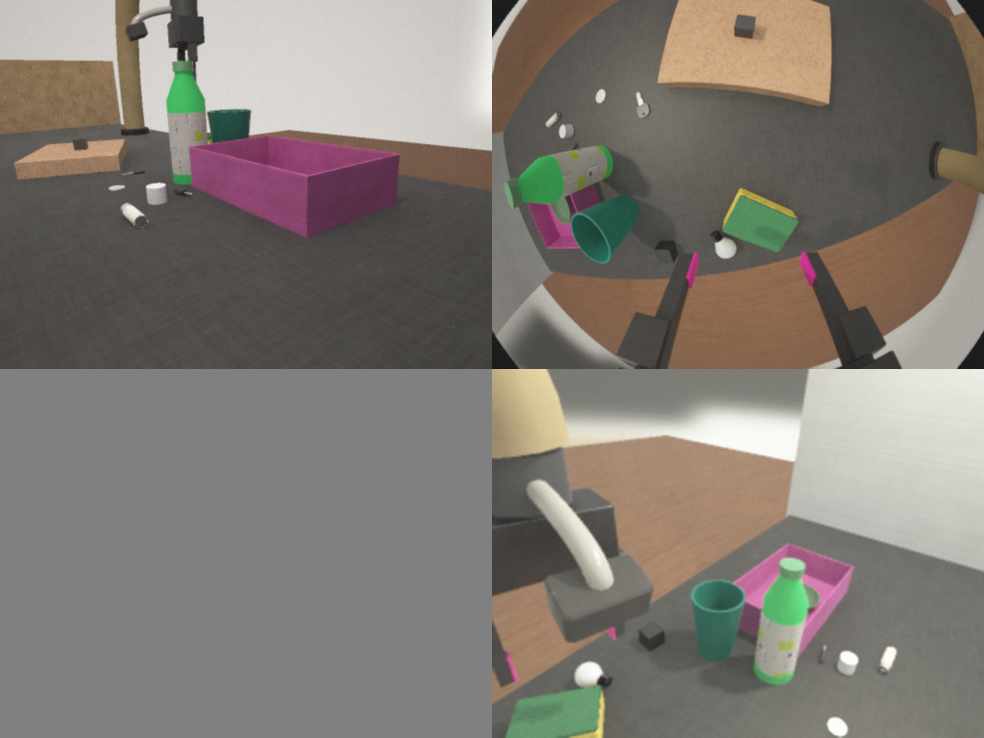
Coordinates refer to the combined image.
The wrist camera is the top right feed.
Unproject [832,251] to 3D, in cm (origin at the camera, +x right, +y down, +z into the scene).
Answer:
(70.2, 49.7, 112.1)

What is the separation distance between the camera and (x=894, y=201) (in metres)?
0.252

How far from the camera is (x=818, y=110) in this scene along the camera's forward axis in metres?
0.214

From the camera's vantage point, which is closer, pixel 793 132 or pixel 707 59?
pixel 707 59

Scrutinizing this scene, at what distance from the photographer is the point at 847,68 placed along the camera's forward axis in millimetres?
193

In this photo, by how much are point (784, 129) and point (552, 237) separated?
1.863 feet

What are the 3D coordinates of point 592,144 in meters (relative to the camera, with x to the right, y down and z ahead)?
(-0.250, -0.069, 0.228)

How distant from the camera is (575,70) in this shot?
0.608ft

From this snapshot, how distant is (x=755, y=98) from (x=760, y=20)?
0.109 metres

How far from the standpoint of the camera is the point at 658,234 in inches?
10.65

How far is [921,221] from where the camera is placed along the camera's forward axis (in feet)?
3.527

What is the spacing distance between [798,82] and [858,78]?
12.4 centimetres

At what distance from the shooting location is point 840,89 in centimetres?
20.4

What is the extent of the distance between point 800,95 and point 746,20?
0.111m

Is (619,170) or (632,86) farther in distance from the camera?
(619,170)

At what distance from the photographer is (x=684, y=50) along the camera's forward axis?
0.168m

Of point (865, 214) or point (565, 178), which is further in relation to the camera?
point (865, 214)
